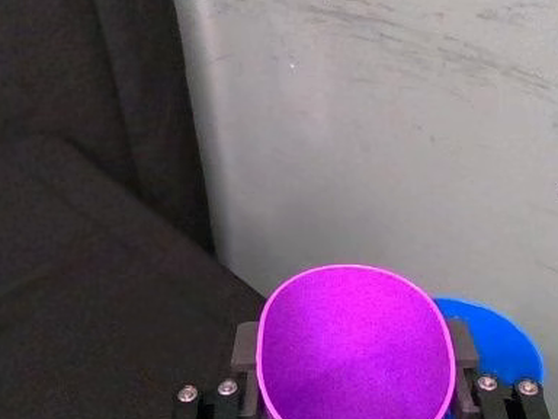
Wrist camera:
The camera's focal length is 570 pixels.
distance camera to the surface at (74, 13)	77.0 centimetres
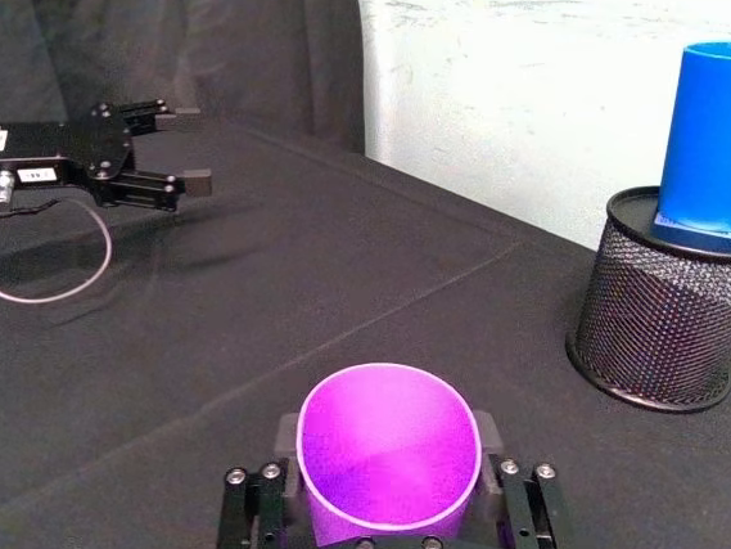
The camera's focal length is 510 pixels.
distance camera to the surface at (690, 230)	26.0 centimetres
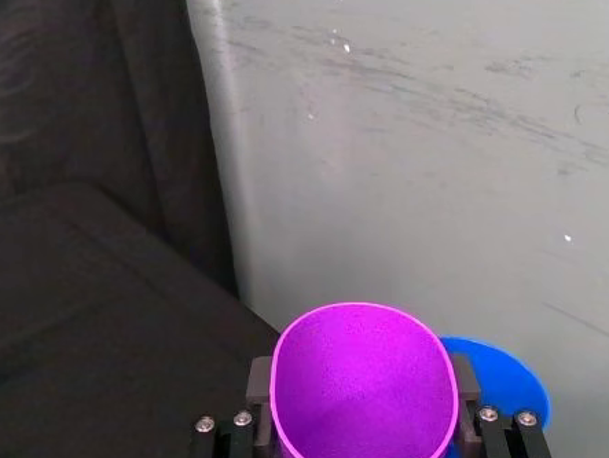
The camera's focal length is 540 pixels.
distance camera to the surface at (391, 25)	60.2 centimetres
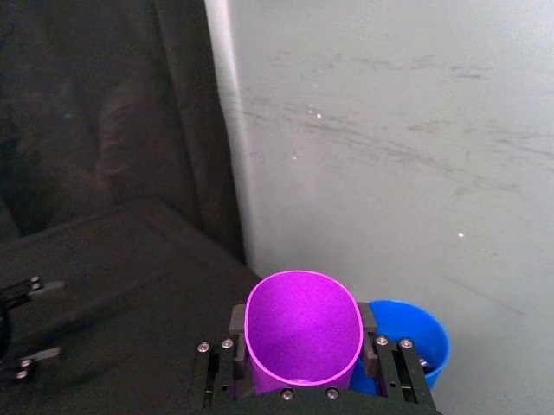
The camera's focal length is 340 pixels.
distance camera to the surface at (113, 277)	56.4 centimetres
